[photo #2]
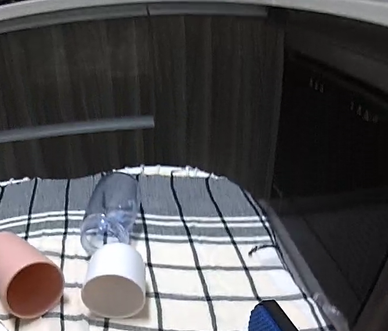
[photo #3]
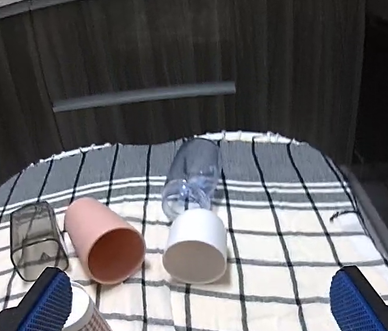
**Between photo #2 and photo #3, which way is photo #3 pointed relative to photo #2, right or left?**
Left.

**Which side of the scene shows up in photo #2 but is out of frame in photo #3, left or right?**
Right.

